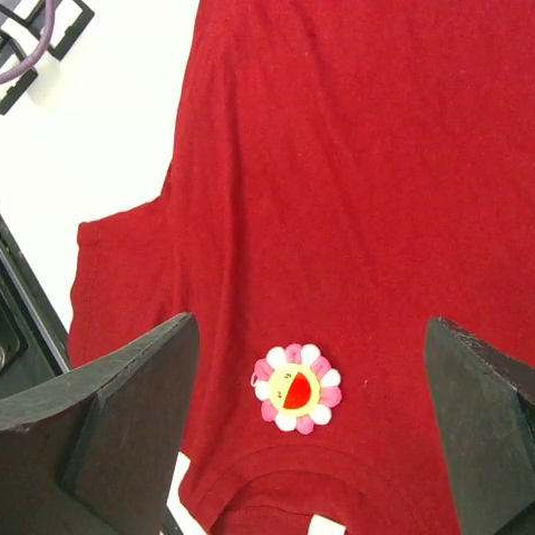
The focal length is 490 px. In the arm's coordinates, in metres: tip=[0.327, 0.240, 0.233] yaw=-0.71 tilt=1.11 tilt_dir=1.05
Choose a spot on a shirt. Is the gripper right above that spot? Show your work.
Shirt: at (497, 167)
Going straight down, the gripper lands at: (424, 349)
Error right in the image: about 0.060 m
Error up in the image: about 0.132 m
Image right, in the arm's axes = (cos(yaw), sin(yaw)) = (cos(-0.71), sin(-0.71)) = (0.758, -0.652)
Image up, in the arm's axes = (-sin(yaw), cos(yaw)) = (0.652, 0.758)
Move = error right * image right + error up * image up = 0.060 * (0.758, -0.652) + 0.132 * (0.652, 0.758) = (0.132, 0.061) m
New position = tip + move = (0.327, 0.240) + (0.132, 0.061) = (0.459, 0.301) m
Distance to move = sqrt(0.132^2 + 0.061^2) = 0.145 m
Lined up (within 0.02 m)? 0.145 >= 0.02, so no
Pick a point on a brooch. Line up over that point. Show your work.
Brooch: at (298, 387)
Going straight down, the gripper lands at: (424, 349)
Error right in the image: about -0.094 m
Error up in the image: about -0.027 m
Image right, in the arm's axes = (cos(yaw), sin(yaw)) = (cos(-0.71), sin(-0.71)) = (0.758, -0.652)
Image up, in the arm's axes = (-sin(yaw), cos(yaw)) = (0.652, 0.758)
Move = error right * image right + error up * image up = -0.094 * (0.758, -0.652) + (-0.027) * (0.652, 0.758) = (-0.089, 0.041) m
New position = tip + move = (0.327, 0.240) + (-0.089, 0.041) = (0.238, 0.281) m
Distance to move = sqrt((-0.089)^2 + 0.041^2) = 0.098 m
Lined up to begin with (within 0.02 m)? 0.098 >= 0.02, so no
